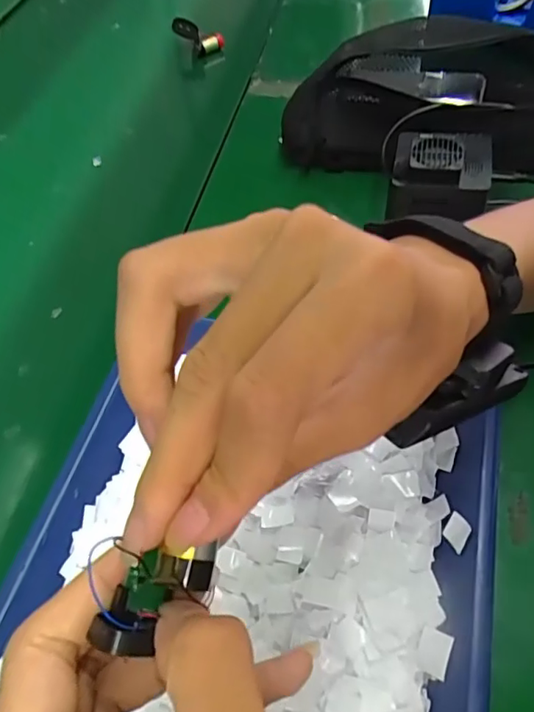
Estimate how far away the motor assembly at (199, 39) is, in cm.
65.6
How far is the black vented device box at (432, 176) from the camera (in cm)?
44.8
